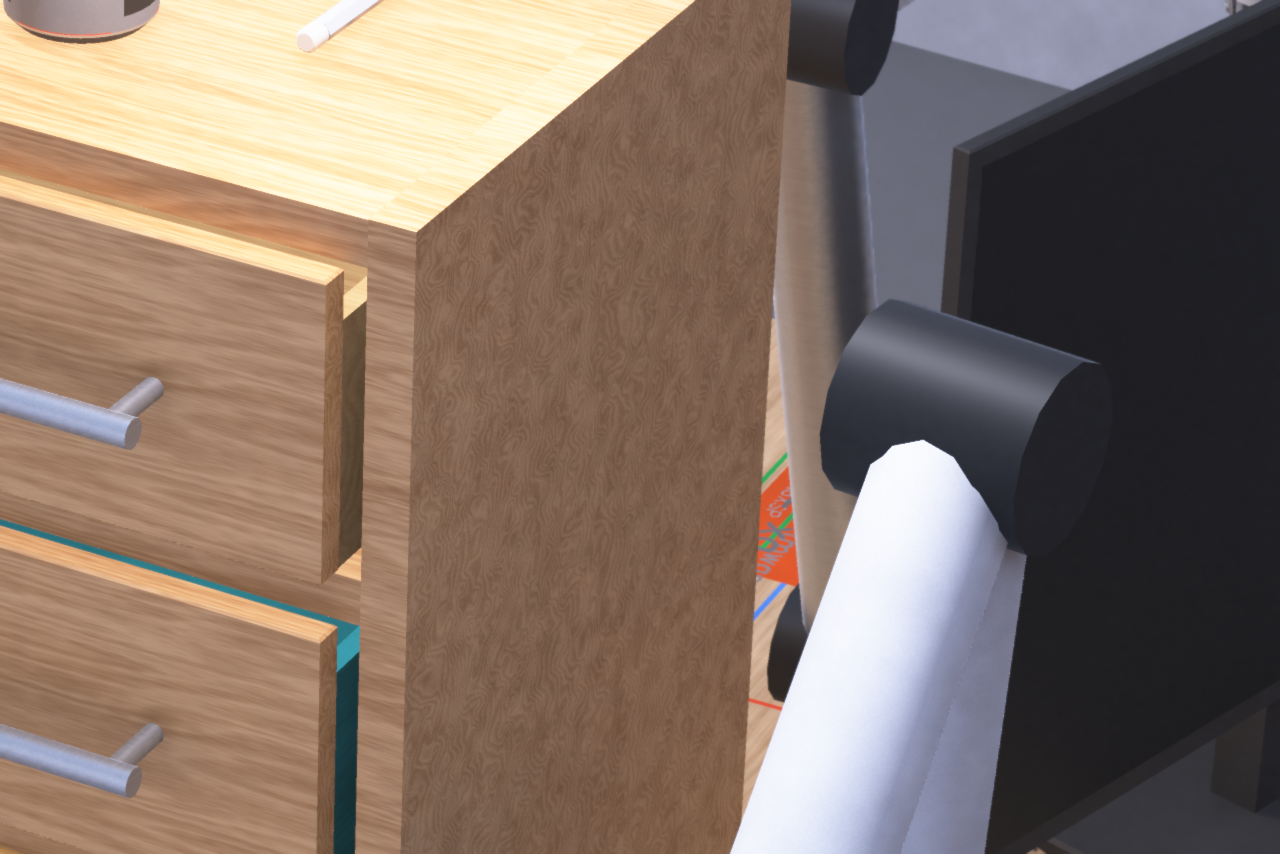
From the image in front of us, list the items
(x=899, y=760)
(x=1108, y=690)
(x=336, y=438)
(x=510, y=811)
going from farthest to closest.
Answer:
(x=1108, y=690) > (x=510, y=811) > (x=336, y=438) > (x=899, y=760)

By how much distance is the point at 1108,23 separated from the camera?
4.863 metres

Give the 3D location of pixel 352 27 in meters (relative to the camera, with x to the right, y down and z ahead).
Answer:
(-0.098, -0.136, 1.932)

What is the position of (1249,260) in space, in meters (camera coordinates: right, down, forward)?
(0.251, -0.069, 2.331)

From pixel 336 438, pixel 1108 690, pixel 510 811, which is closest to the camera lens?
pixel 336 438

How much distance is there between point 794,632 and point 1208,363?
23.2 cm

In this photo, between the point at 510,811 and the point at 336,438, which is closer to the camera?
the point at 336,438

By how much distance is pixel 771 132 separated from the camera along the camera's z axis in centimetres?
205.9

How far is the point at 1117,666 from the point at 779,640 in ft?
0.526

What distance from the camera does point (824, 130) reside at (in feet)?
7.294

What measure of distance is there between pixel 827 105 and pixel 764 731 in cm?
45.9

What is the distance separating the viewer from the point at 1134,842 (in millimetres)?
2503

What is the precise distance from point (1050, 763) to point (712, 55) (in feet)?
1.574

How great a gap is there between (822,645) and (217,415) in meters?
0.244

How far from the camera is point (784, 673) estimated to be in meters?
2.451

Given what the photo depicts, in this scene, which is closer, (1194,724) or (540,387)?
(540,387)

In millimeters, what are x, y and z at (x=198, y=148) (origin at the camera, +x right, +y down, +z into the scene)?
(-144, -91, 1847)

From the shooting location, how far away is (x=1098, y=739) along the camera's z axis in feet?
7.808

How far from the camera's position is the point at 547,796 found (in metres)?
2.024

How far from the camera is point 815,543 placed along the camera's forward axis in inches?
94.12

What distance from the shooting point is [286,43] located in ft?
6.295

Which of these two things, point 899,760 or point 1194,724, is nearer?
point 899,760

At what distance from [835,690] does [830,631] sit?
22 millimetres
